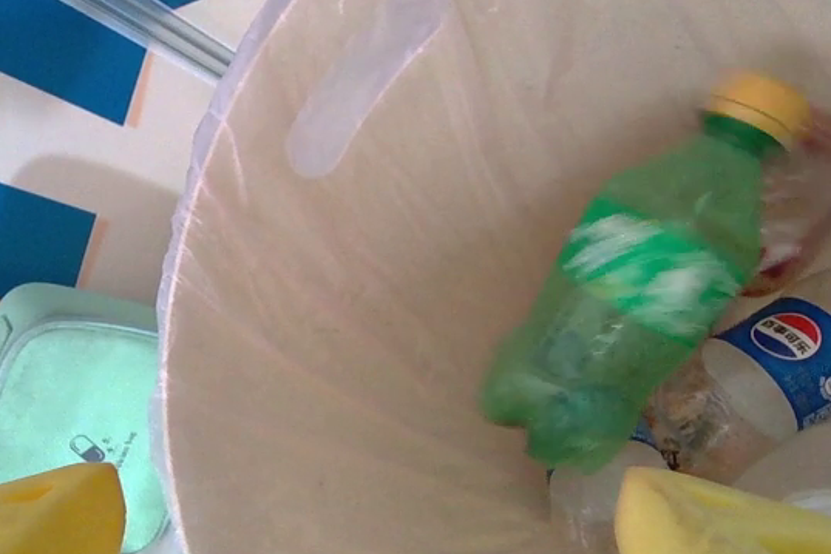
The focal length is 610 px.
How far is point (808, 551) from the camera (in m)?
0.071
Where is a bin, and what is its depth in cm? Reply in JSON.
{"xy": [335, 372], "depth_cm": 26.4}
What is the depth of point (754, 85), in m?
0.223
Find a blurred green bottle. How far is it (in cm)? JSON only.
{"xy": [627, 326], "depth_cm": 22.3}
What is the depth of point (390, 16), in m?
0.224
